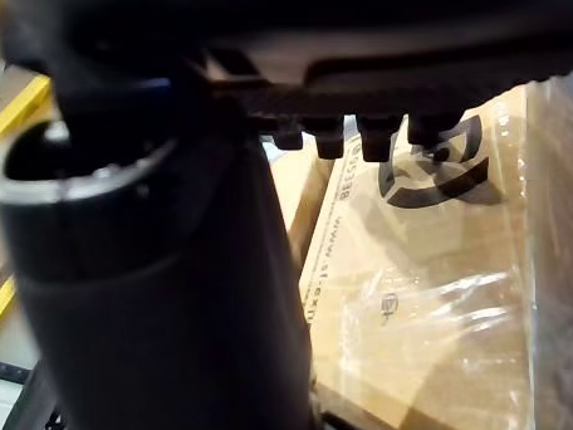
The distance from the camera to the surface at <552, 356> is 10 centimetres.
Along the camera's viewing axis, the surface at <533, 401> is 10 centimetres out.
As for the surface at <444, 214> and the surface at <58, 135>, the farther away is the surface at <444, 214>.
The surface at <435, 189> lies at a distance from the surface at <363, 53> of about 10 centimetres.
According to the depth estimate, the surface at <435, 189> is 14 centimetres from the camera.
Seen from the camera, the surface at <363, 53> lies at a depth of 5 centimetres.
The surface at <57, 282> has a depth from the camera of 4 centimetres.
